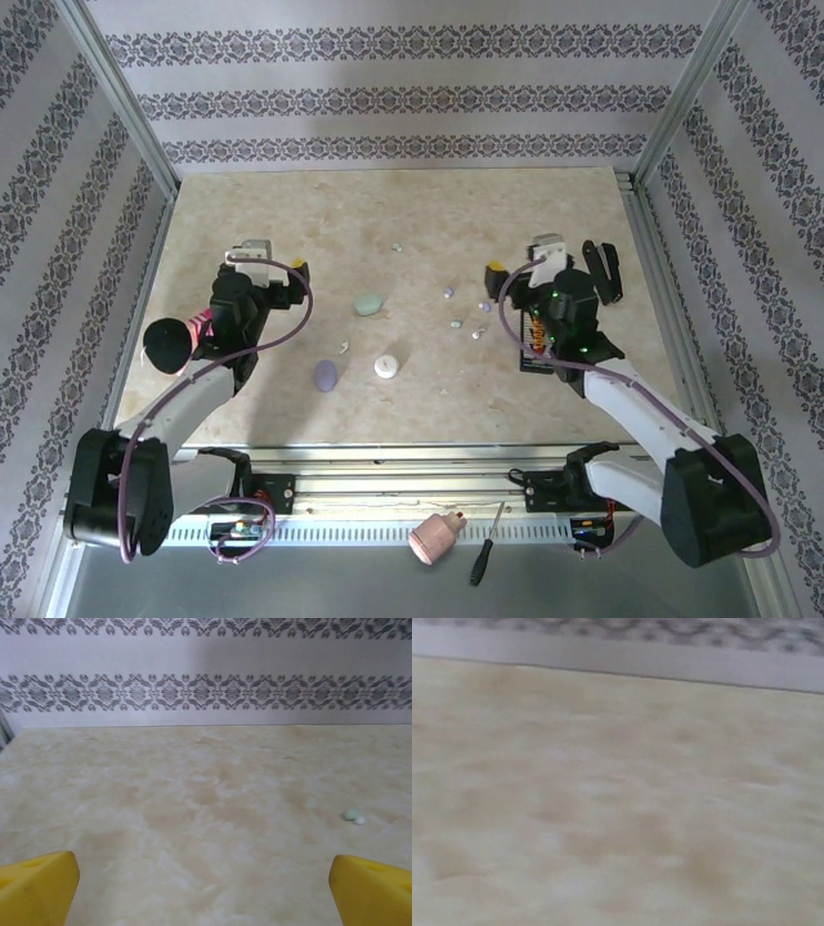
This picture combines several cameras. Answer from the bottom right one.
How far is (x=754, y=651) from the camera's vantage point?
1.707ft

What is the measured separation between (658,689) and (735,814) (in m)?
0.17

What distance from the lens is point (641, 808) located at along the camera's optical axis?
0.42 meters

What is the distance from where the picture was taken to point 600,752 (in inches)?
18.59

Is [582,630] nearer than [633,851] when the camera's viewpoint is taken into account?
No

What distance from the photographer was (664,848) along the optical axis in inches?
15.54

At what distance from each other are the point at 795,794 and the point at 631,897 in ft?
0.48

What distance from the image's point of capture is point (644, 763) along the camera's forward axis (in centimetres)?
46.1

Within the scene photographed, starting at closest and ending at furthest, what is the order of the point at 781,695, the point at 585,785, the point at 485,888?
the point at 485,888 < the point at 585,785 < the point at 781,695

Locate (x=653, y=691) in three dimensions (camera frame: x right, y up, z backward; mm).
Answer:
(31, 71, -538)

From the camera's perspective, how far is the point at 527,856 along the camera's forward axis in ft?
1.28

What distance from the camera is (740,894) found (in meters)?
0.36

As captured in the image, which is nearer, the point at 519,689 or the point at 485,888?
the point at 485,888

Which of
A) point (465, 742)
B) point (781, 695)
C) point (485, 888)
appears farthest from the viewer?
point (781, 695)

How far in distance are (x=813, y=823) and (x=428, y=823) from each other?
0.26 metres

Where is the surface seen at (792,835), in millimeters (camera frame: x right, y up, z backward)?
(113, -42, -399)

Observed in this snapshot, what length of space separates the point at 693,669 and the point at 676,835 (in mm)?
195

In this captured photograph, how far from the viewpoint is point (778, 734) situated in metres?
0.48

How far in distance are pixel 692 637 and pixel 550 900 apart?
0.27 meters

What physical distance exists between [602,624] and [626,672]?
50mm

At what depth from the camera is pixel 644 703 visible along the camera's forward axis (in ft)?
1.72

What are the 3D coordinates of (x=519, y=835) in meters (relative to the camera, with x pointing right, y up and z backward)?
(-0.067, -0.043, -0.406)

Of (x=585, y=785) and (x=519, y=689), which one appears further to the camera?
(x=519, y=689)
